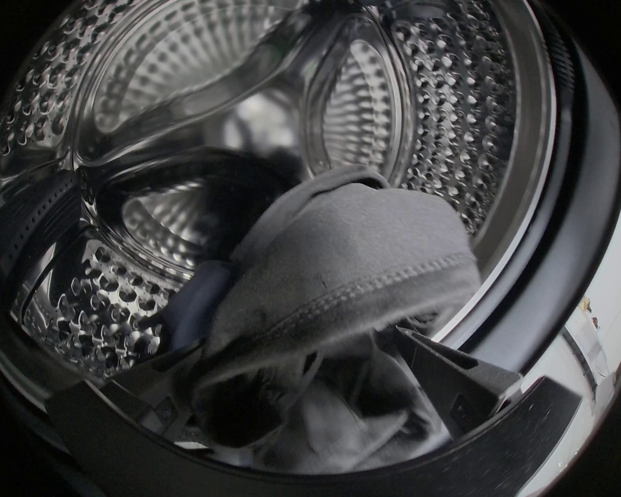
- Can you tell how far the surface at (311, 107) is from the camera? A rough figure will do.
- Its depth is about 147 mm.
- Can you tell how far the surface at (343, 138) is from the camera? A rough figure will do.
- Its depth is about 198 mm.
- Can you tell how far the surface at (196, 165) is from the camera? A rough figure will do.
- Its depth is about 151 mm.
